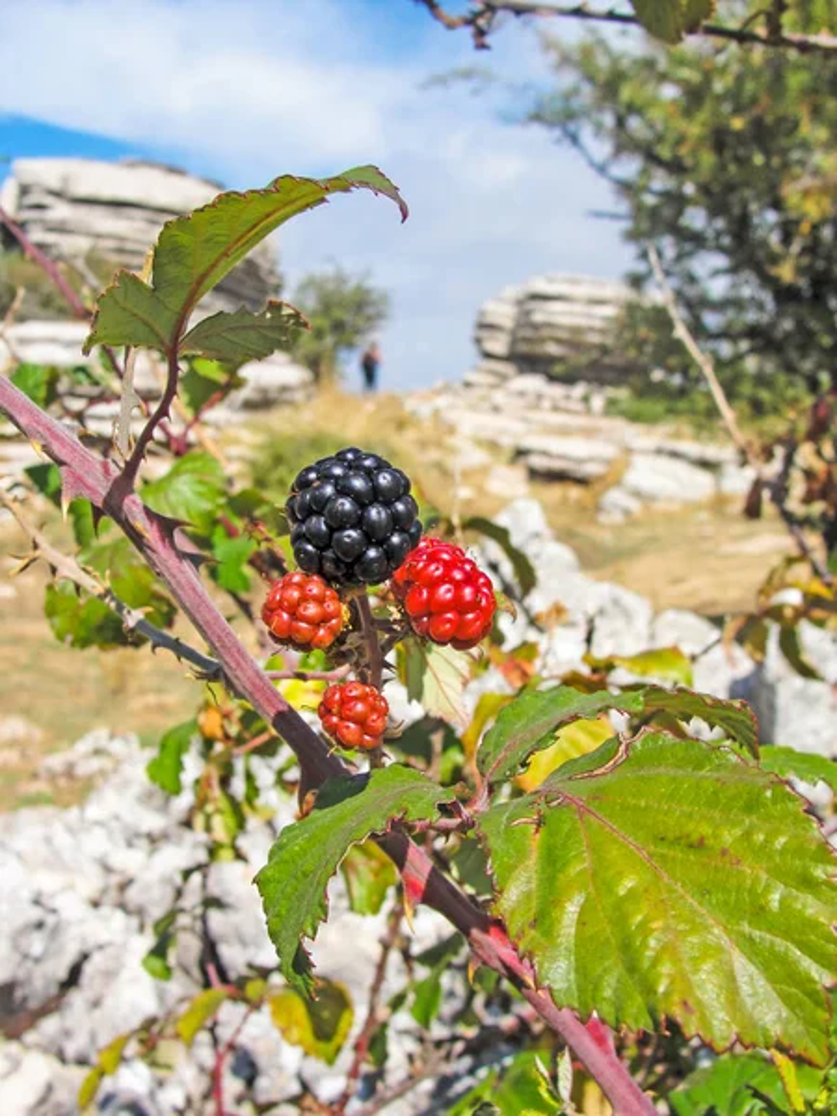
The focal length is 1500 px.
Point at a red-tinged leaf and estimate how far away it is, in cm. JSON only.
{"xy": [330, 849], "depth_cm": 20.0}
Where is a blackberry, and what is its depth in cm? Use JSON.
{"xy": [352, 518], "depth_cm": 22.2}
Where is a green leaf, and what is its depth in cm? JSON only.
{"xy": [211, 257], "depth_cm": 20.6}
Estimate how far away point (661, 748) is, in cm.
20.3
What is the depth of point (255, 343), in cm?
22.2
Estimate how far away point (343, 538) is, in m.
0.219
